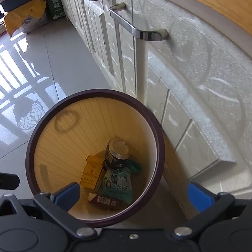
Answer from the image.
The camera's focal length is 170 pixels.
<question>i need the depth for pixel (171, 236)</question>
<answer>2.0 inches</answer>
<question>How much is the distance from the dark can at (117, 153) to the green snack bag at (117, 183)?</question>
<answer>3.1 inches</answer>
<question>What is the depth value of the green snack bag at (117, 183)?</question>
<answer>16.6 inches</answer>
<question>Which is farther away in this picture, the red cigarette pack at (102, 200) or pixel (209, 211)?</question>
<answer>the red cigarette pack at (102, 200)</answer>
